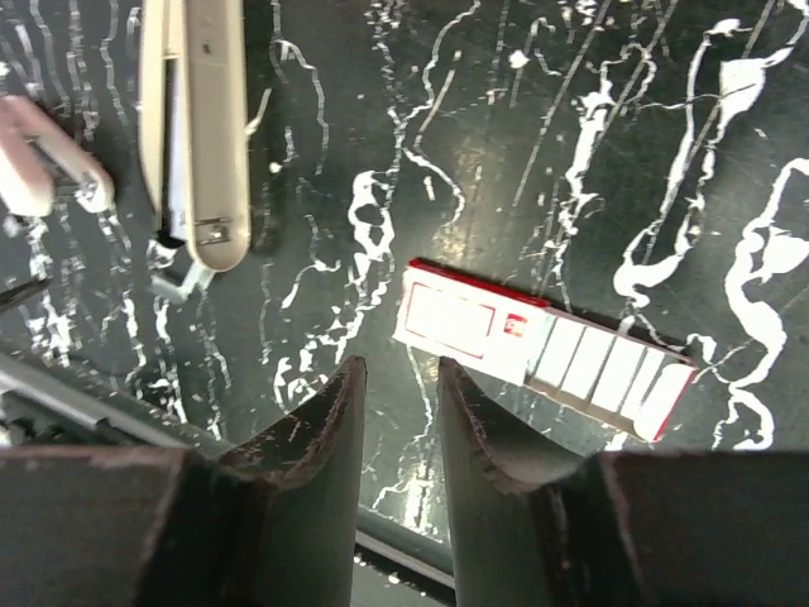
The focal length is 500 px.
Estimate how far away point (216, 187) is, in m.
0.268
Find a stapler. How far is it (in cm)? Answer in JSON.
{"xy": [195, 133], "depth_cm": 24.7}
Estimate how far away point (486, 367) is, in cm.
23.2
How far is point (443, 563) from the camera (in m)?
0.299
